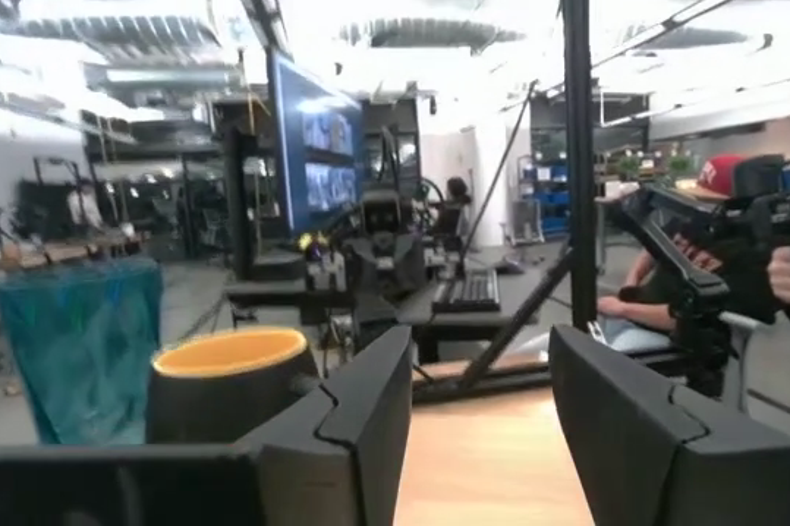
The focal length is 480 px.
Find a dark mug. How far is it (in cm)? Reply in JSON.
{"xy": [227, 378], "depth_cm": 25.8}
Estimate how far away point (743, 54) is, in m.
4.45
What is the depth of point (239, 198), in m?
1.19
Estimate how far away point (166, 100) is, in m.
4.78
